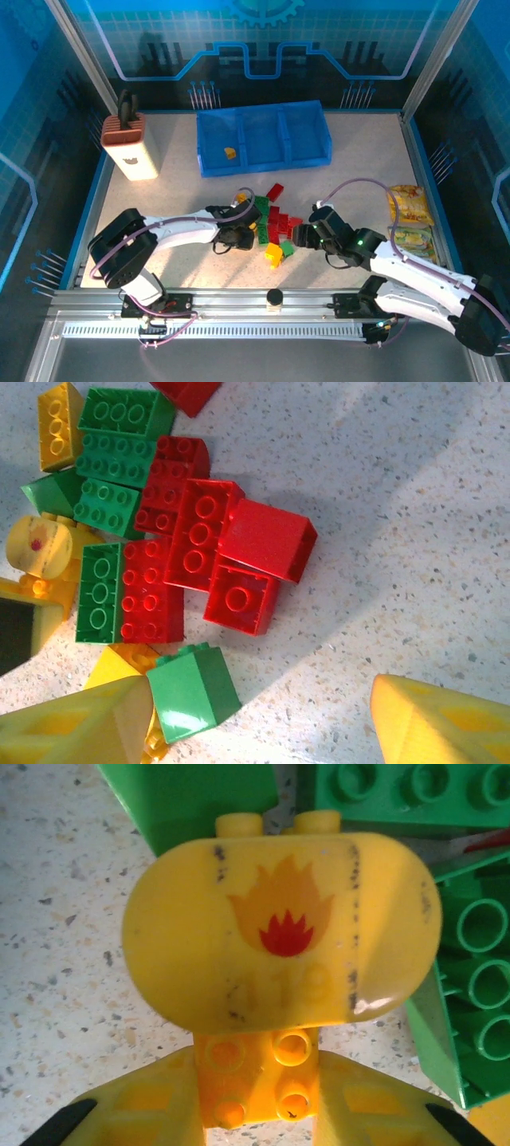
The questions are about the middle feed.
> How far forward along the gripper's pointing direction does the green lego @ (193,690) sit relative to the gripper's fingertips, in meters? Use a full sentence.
In the gripper's forward direction, the gap from the tips to the green lego @ (193,690) measures 0.046 meters.
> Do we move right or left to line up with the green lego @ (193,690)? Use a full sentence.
For alignment with the green lego @ (193,690), the direction of travel is left.
